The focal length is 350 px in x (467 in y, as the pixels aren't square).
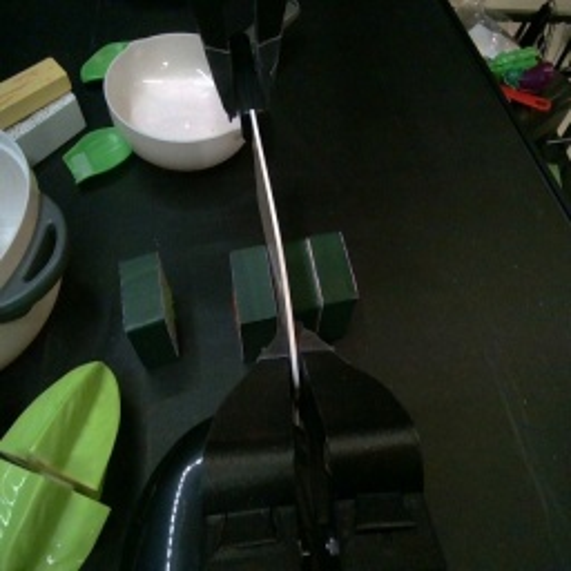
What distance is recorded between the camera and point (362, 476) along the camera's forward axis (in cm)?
7.1

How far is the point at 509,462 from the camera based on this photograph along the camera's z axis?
0.660 feet

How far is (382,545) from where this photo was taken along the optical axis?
2.63 inches

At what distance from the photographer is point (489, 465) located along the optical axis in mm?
200

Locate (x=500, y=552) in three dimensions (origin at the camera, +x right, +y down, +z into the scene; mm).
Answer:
(117, 104, 181)

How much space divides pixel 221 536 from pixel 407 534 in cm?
3.8

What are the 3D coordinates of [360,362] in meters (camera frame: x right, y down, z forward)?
(0.052, 0.036, 0.223)

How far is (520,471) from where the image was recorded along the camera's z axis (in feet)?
0.655

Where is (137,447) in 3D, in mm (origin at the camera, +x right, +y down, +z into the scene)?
(-84, 70, 203)

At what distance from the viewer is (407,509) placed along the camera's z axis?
2.75 inches

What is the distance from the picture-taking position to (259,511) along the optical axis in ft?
0.241

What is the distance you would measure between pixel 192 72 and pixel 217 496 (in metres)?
0.332

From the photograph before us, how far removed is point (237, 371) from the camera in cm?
22.5

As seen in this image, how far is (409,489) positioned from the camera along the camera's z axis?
71 millimetres
